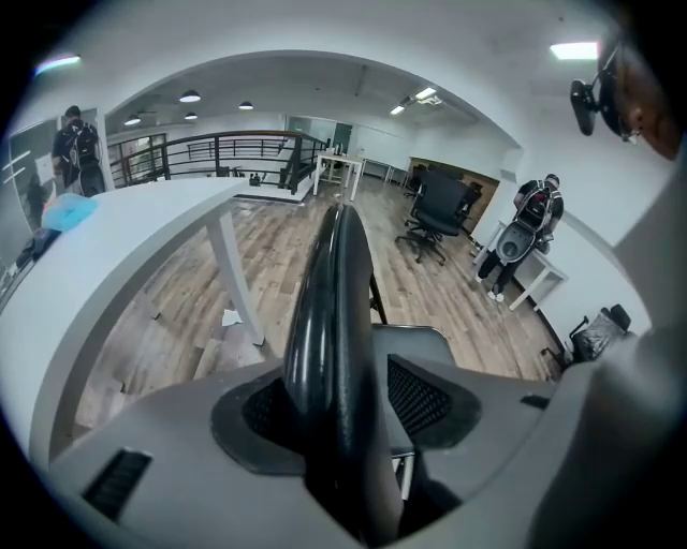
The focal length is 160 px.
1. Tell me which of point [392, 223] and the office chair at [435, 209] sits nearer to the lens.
Comparing how far point [392, 223] and the office chair at [435, 209] are from the camera, the nearer is the office chair at [435, 209].
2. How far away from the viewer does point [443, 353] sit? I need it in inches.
The camera is separated from point [443, 353] by 19.9 inches.
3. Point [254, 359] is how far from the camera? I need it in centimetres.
In this image, the depth of point [254, 359] is roughly 71.7 centimetres.
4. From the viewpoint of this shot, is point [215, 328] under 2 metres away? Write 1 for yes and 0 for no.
1
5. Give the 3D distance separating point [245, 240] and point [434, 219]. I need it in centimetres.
The real-world distance between point [245, 240] and point [434, 219] is approximately 197.5 centimetres.
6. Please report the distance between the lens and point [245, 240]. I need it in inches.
The distance from the camera to point [245, 240] is 56.0 inches.
